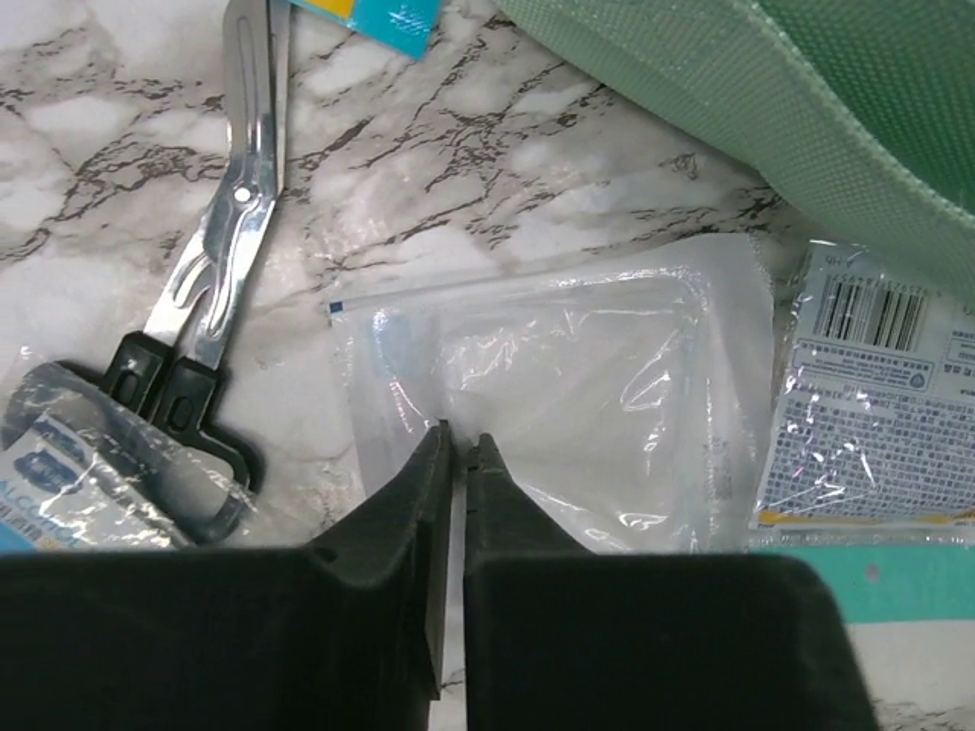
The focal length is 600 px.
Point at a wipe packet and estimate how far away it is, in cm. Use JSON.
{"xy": [614, 376], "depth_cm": 15.8}
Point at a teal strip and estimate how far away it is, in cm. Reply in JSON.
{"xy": [878, 582], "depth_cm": 16.0}
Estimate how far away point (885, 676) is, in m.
0.18
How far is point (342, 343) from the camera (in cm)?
15.5
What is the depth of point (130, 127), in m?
0.14
